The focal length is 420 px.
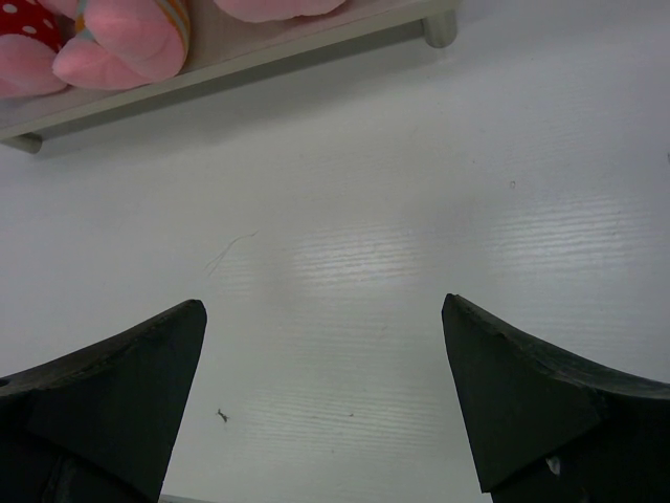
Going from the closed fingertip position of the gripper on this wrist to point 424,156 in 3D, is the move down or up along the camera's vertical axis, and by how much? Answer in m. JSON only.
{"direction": "up", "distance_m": 0.092}

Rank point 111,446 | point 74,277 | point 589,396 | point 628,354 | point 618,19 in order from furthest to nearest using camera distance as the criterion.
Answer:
1. point 74,277
2. point 618,19
3. point 628,354
4. point 111,446
5. point 589,396

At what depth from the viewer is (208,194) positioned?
376mm

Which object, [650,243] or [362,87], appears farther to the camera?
[362,87]

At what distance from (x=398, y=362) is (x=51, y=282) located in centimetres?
37.8

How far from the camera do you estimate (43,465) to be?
0.068 meters

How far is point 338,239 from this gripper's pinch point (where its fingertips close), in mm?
180

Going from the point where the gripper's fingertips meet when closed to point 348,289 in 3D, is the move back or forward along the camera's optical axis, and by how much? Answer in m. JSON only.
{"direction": "forward", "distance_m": 0.170}

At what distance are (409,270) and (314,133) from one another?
139mm

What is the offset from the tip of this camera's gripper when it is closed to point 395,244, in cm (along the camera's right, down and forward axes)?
(4.9, -2.6, 16.1)

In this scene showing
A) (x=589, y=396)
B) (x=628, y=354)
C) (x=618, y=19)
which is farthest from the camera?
(x=618, y=19)

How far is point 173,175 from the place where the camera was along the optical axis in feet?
1.289

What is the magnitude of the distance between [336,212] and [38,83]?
26.1 cm

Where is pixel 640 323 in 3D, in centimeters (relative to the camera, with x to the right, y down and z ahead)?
(18.5, 4.2, 25.0)

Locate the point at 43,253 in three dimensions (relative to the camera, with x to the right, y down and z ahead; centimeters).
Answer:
(-32.0, -0.1, 44.6)

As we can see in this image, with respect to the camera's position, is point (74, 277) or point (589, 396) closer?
point (589, 396)

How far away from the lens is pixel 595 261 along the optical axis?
10.32 inches

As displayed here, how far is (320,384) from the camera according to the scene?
0.319 metres

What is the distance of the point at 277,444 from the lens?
32.7cm

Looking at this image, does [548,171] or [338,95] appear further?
[338,95]

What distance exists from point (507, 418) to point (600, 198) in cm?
22.8

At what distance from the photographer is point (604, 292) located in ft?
0.848

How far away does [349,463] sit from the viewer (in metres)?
0.306

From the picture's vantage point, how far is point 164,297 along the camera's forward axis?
38.1cm

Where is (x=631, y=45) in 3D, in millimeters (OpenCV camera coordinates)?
(193, -137, 268)

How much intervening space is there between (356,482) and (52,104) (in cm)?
40.8
